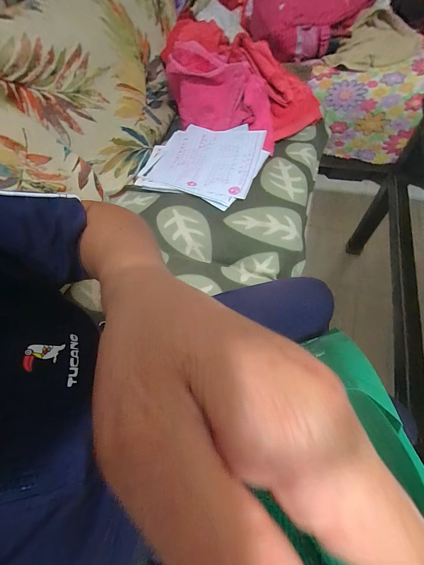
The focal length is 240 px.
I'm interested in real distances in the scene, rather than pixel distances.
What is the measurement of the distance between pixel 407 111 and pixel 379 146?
123 mm

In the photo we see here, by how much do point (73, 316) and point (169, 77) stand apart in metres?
0.818

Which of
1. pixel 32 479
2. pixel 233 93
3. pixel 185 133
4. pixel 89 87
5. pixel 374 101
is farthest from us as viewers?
pixel 374 101

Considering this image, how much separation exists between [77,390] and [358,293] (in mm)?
1153

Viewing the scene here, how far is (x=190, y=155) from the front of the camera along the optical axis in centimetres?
72.6

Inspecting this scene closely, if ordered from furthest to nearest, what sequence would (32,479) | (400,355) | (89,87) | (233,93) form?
(233,93) → (89,87) → (400,355) → (32,479)

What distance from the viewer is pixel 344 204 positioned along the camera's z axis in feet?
3.632

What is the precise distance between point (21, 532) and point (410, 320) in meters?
0.622

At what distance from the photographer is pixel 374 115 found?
2.800ft

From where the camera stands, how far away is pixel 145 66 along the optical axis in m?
0.678

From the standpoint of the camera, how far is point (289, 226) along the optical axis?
59.9 centimetres

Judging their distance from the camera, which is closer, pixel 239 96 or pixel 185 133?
pixel 239 96

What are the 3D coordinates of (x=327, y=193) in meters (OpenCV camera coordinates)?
(0.552, -0.423, 1.155)

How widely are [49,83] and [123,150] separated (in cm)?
20.5

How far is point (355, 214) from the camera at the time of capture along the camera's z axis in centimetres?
105.5

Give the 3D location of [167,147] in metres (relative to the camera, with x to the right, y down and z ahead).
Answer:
(-0.139, -0.425, 0.761)

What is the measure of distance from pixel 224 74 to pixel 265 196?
0.361 metres

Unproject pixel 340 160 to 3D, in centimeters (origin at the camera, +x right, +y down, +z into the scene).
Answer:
(55.8, -53.0, 105.0)

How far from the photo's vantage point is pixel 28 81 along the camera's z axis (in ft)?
1.814

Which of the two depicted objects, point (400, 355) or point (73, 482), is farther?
point (400, 355)

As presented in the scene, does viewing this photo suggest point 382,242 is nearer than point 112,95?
No

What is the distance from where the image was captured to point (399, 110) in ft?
2.698

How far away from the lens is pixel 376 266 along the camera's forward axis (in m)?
0.968
